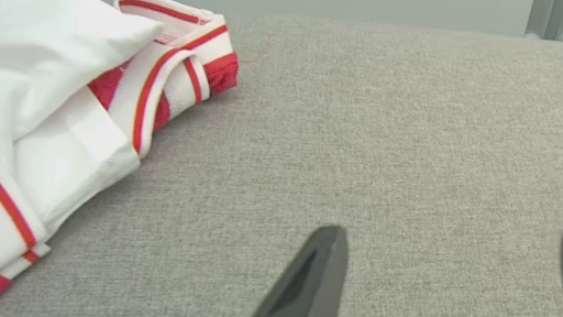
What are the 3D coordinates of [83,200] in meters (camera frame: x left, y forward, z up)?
(0.072, 0.224, -0.017)

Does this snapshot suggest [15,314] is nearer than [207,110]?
Yes

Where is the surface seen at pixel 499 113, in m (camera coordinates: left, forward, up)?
(-0.121, 0.288, 0.027)

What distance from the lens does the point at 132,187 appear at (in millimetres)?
245

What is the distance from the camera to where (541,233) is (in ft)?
0.710

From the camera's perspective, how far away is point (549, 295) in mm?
192

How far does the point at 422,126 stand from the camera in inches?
10.97

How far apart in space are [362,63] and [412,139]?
8.3cm

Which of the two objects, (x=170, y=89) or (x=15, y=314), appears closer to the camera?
(x=15, y=314)

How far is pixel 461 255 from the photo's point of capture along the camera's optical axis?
21.0 centimetres

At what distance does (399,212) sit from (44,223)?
13.3cm

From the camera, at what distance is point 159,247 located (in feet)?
0.721

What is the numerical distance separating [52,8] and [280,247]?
5.20 inches

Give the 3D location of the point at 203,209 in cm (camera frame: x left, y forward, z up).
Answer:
(3.1, 23.4, -2.1)

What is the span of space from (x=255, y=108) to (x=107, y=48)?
77 millimetres

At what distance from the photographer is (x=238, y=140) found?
0.887 ft

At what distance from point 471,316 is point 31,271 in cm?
15.9

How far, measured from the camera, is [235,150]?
0.865 feet

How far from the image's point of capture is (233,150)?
0.865 feet

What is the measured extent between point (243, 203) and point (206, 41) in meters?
0.090
